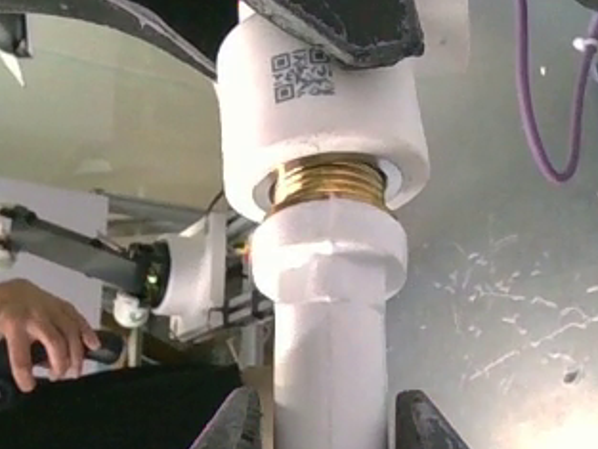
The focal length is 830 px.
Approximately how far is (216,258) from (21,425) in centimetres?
32.2

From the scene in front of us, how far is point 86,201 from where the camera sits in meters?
2.239

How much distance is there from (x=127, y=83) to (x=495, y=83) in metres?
1.467

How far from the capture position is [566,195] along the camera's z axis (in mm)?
589

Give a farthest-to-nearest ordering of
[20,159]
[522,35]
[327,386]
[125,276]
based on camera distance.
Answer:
[20,159] → [125,276] → [522,35] → [327,386]

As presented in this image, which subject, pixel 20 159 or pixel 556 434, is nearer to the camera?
pixel 556 434

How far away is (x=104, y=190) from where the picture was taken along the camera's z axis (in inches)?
92.13

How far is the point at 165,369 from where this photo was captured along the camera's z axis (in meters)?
1.140

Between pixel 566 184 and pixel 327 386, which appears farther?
pixel 566 184

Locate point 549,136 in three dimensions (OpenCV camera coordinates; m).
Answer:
(0.188, -0.065, 0.617)

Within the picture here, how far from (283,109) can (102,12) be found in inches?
3.46

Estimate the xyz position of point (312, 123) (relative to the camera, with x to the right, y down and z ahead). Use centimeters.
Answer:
(0.2, -1.6, 13.9)

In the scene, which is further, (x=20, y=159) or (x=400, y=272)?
(x=20, y=159)

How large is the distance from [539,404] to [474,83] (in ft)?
0.934

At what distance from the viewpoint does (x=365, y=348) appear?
4.95 inches

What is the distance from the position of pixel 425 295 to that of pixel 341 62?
59.7 cm

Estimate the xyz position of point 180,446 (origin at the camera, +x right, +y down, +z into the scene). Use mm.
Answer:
(-153, 288, 1056)

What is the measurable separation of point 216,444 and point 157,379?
3.387ft

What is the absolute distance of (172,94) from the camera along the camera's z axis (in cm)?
208.5

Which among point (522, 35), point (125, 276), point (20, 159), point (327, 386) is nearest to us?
point (327, 386)

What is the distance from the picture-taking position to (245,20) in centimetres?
15.3

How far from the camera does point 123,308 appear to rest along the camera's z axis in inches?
43.01

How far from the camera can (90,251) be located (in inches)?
42.57
